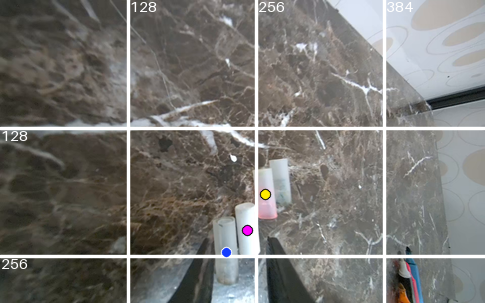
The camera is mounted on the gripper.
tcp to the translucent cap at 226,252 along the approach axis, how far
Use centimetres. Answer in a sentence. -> Ignoring sideways offset, the translucent cap at 226,252 is ahead of the fingertips along the gripper's axis by 0.8 centimetres.
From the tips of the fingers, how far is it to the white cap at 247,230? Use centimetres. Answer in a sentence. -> Right now, the white cap at 247,230 is 2.2 centimetres from the gripper tips.
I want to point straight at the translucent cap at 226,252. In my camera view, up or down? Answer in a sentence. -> In image space, the end effector points at the translucent cap at 226,252 after moving down.
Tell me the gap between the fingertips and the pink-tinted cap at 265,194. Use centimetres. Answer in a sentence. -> The pink-tinted cap at 265,194 sits 4.6 centimetres from the gripper's fingertips.
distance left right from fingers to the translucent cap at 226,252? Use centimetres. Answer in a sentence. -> Centering the tool tip on the translucent cap at 226,252 calls for a sideways translation of 0.9 centimetres left.
